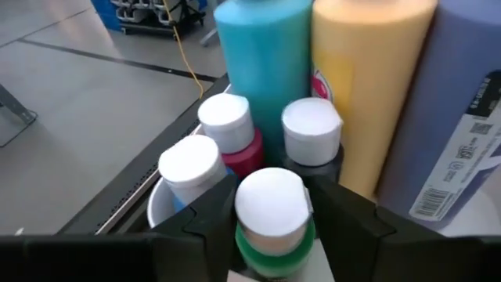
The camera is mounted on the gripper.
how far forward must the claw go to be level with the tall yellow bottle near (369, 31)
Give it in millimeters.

11 mm ahead.

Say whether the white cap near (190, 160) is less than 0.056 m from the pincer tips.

yes

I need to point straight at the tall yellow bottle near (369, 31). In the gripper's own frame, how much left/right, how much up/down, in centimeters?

Move the gripper 4 cm right and 6 cm up.

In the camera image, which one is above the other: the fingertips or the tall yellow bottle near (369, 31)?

The tall yellow bottle near (369, 31) appears above the fingertips in the camera image.

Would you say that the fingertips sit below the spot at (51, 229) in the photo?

No.

